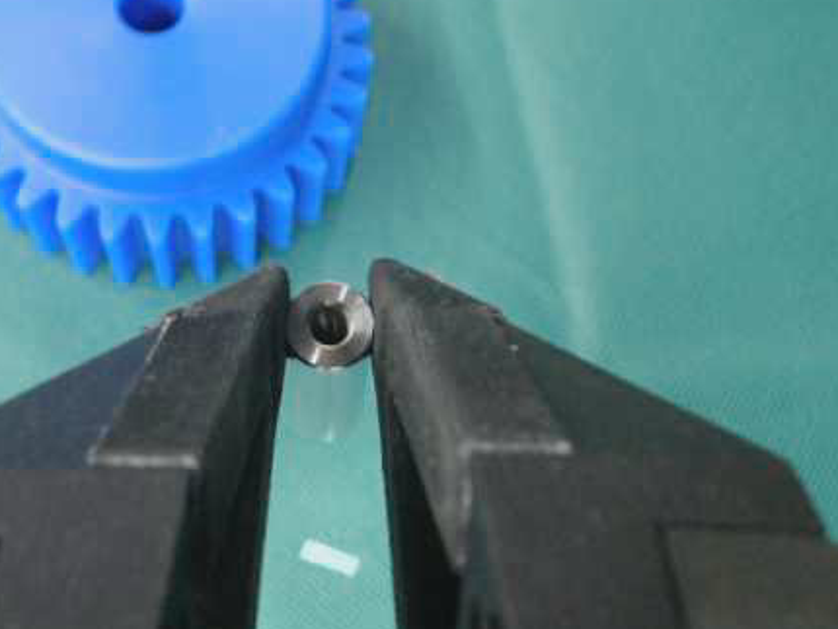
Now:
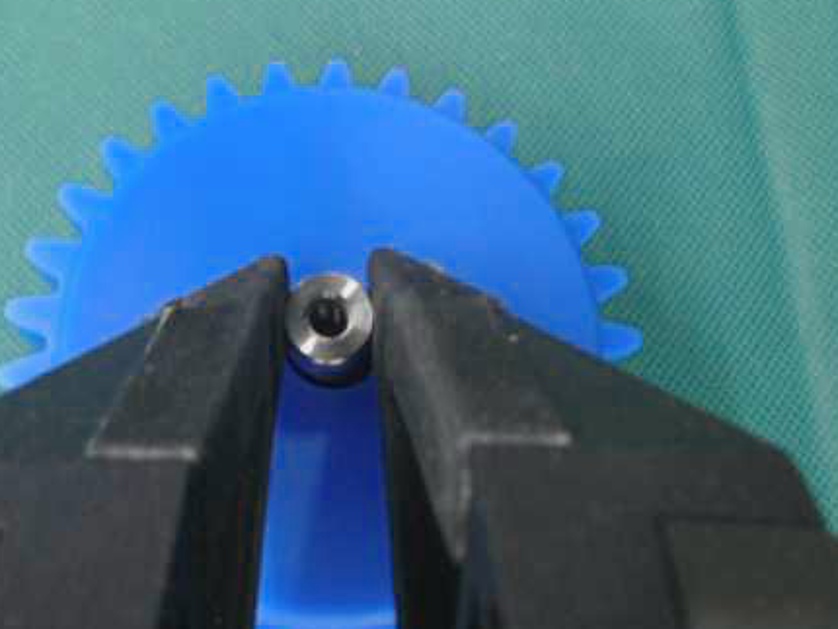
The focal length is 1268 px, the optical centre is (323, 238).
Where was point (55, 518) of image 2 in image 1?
on the gripper
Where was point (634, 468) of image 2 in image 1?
on the gripper
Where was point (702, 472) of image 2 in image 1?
on the gripper
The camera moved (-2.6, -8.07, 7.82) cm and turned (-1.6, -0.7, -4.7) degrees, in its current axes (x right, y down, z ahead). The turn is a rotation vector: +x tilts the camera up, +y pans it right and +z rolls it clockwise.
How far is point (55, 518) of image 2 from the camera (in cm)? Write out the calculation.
Same point in image 1: it moves with the camera, so can't triangulate
Depth ~ 8.2 cm
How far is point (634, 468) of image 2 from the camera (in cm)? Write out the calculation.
Same point in image 1: it moves with the camera, so can't triangulate
Depth ~ 8.7 cm
